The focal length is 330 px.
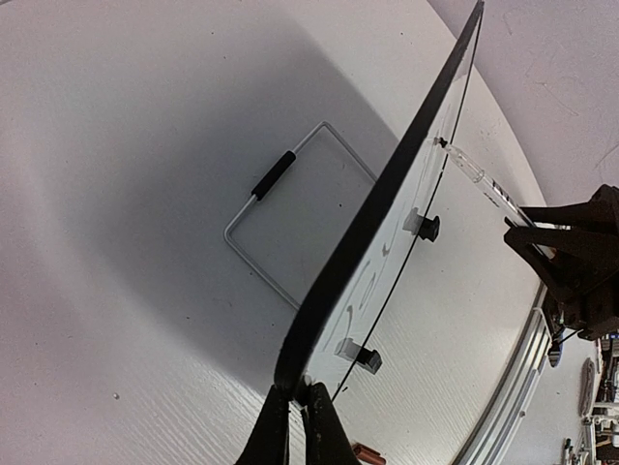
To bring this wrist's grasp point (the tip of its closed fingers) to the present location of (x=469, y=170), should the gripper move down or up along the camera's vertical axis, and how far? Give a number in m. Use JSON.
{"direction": "up", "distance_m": 0.084}

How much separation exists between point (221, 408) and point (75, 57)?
31.1 cm

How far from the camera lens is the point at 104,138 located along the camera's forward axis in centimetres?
21.6

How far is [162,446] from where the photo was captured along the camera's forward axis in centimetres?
18.5

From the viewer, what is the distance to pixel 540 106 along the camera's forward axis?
0.519 meters

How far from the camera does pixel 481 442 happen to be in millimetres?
323

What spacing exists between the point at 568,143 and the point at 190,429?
773 millimetres

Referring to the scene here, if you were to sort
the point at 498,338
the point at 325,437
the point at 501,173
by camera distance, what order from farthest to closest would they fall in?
the point at 501,173 > the point at 498,338 > the point at 325,437

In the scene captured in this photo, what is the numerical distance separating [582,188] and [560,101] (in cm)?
19.5

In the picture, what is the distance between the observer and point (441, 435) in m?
0.306

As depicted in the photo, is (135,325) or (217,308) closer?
(135,325)

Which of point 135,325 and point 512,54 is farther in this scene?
point 512,54

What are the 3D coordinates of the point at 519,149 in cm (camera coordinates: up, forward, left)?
(15.9, 56.8, -45.4)

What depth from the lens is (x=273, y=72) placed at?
0.305m

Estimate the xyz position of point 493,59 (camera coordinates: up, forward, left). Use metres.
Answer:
(0.346, 0.543, -0.400)

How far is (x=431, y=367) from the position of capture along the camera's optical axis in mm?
317

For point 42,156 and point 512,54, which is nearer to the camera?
point 42,156

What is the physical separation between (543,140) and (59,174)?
786 mm

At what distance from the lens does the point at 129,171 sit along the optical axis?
0.221 meters

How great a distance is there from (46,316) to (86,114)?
0.154 m

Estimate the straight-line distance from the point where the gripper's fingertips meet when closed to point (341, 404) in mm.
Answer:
198

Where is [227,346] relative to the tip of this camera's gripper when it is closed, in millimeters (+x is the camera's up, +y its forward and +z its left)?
(-36, 134, 54)

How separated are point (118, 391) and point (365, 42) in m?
0.469

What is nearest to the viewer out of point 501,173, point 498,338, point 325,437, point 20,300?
point 325,437

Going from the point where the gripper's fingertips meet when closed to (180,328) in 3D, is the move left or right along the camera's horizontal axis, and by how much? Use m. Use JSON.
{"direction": "left", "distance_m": 0.086}

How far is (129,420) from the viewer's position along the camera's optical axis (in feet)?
0.591

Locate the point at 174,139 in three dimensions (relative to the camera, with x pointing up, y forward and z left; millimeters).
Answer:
(69, 243, 101)
